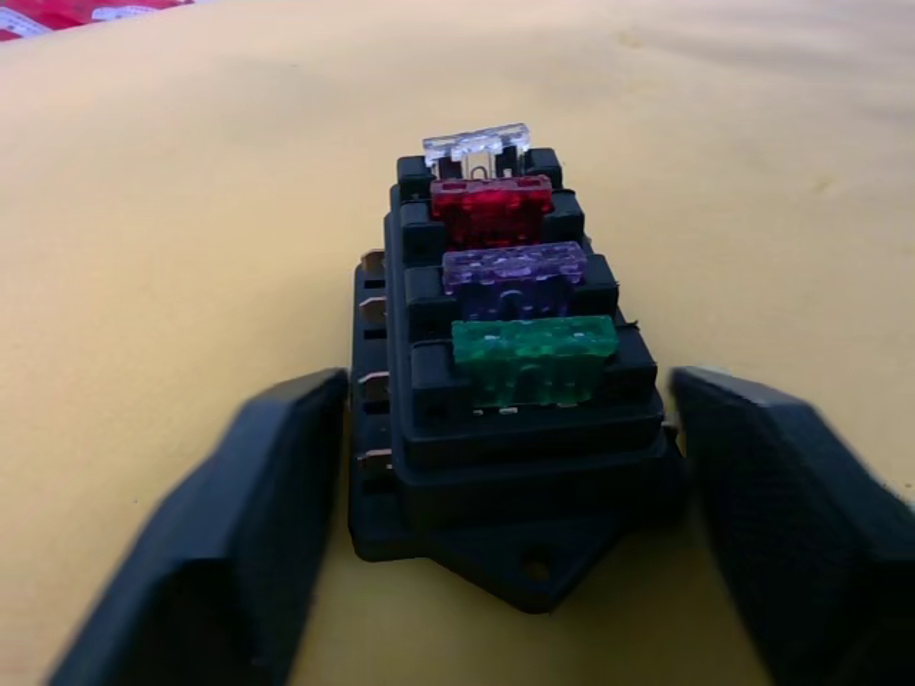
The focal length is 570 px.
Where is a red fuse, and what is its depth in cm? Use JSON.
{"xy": [488, 213], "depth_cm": 10.1}
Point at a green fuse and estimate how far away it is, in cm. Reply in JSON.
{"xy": [532, 360], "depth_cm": 7.3}
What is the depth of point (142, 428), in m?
0.100
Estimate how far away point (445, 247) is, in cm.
10.3
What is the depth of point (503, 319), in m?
0.087
